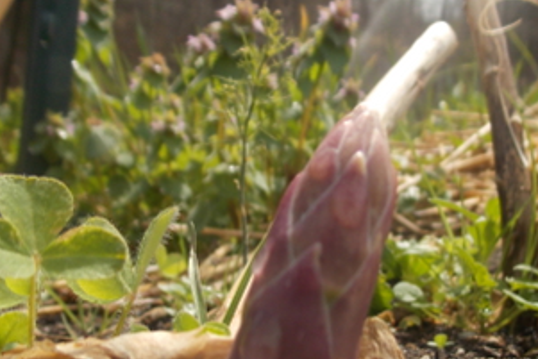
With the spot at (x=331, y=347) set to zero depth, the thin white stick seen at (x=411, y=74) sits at 7.9 centimeters.
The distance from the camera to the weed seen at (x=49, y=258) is 16.9 centimeters.
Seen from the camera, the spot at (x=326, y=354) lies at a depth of 12.4 centimeters.
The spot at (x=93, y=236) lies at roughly 17.0 centimeters from the camera.
